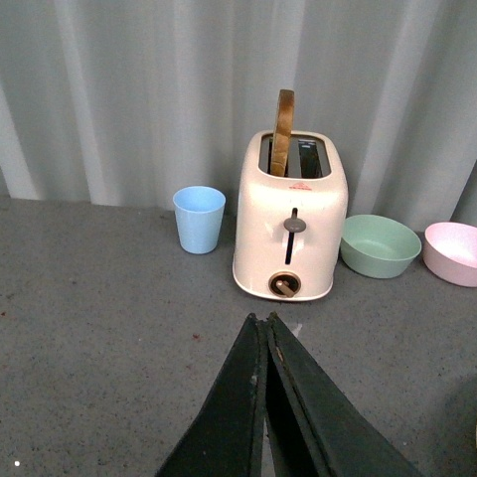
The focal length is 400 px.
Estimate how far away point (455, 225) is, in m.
0.641
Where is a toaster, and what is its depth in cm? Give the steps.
Location: (291, 213)
Endpoints: (238, 211), (343, 220)
Span in pixels = sqrt((343 - 238)**2 + (220 - 211)**2) = 105 px
Real span ~ 12.3 cm
Distance from the camera = focal length * real span / span in pixels = 400 * 12.3 / 105 = 46.9 cm
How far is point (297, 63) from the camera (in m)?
0.556
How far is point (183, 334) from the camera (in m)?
0.482
